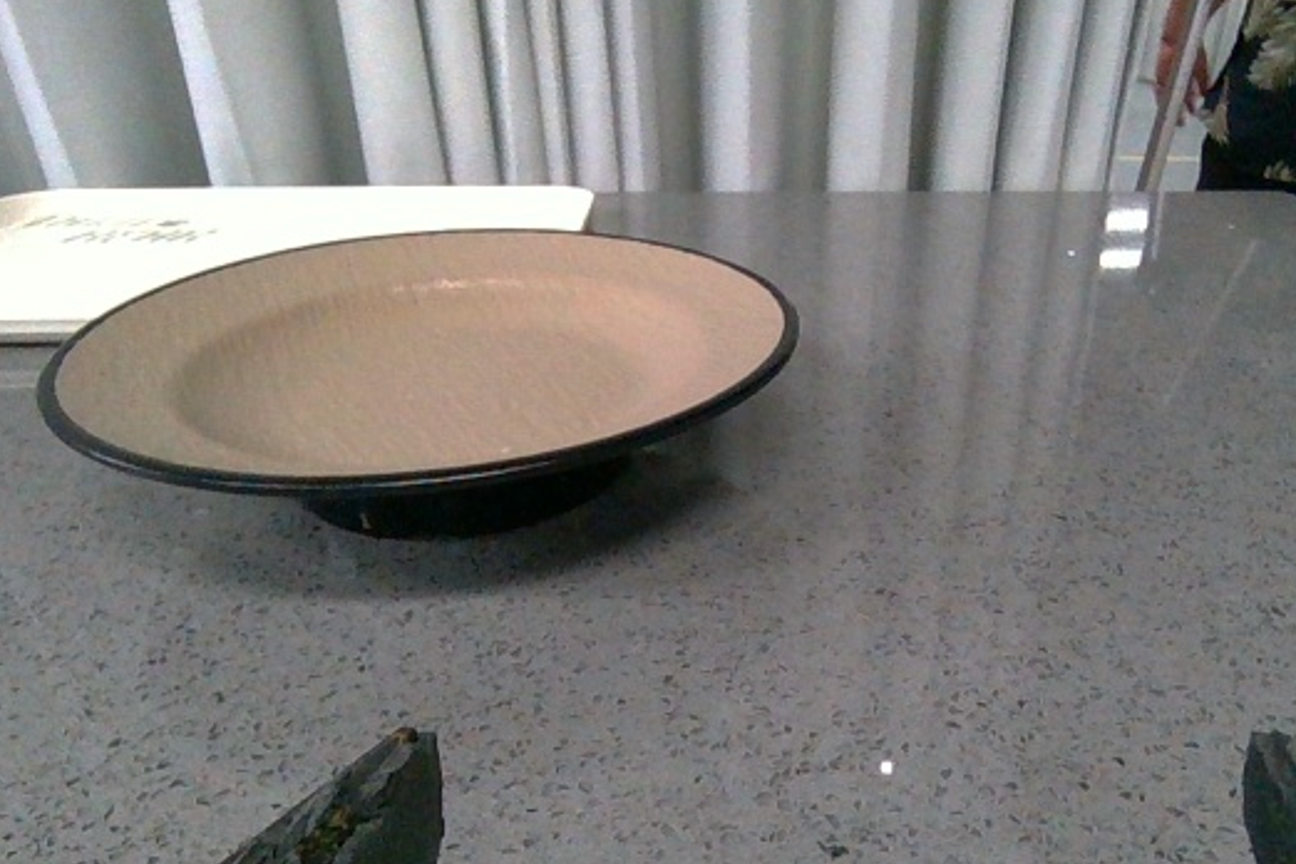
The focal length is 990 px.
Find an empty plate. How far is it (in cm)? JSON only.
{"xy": [420, 366], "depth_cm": 36.5}
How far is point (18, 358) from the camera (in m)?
0.424
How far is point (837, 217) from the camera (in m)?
0.669
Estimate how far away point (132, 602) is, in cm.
26.5
